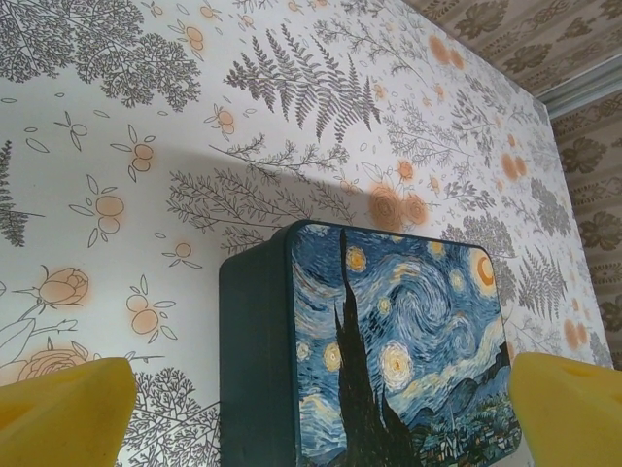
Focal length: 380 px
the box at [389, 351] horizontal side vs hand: right
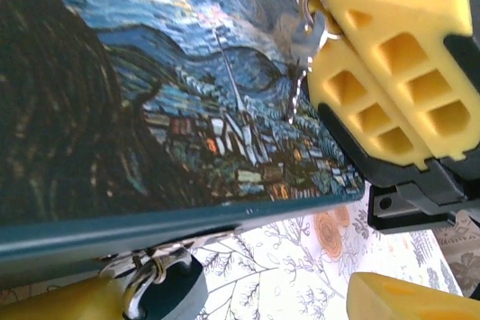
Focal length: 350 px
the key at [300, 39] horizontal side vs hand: right
